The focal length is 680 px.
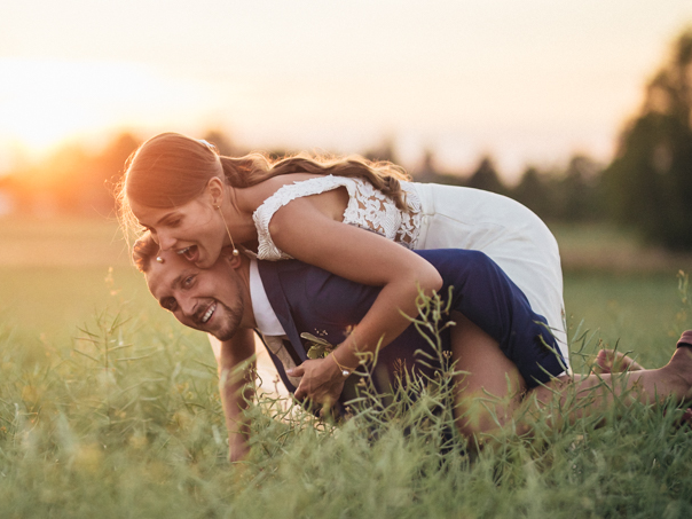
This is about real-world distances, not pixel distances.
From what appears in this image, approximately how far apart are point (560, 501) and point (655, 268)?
23211 mm

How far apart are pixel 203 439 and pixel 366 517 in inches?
40.7

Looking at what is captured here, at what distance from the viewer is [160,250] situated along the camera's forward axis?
9.89 ft

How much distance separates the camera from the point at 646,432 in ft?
8.66

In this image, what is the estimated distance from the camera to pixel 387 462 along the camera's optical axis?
83.4 inches

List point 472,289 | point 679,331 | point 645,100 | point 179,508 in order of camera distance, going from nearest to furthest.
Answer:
point 179,508, point 472,289, point 679,331, point 645,100

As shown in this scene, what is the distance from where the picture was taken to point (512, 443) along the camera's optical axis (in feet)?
8.18

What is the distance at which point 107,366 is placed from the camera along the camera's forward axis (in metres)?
3.30

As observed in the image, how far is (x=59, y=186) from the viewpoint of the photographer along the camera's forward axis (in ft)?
187

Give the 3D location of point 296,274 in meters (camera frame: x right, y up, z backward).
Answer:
(-0.22, -0.07, -3.02)

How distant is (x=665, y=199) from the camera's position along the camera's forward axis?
20.6m

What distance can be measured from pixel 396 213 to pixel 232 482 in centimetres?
150

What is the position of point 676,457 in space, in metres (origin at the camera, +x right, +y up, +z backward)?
(1.20, -0.72, -2.47)

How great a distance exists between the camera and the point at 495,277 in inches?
112

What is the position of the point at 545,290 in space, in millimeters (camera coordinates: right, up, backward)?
(962, -149, -3261)

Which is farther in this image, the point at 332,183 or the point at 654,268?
the point at 654,268

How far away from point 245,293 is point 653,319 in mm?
6475

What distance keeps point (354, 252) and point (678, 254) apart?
70.6 feet

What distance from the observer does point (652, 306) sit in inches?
570

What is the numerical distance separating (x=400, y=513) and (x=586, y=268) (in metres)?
26.2

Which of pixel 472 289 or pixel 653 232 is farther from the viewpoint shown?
pixel 653 232

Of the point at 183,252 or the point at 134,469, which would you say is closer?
the point at 134,469

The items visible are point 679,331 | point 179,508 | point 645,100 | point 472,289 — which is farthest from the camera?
point 645,100
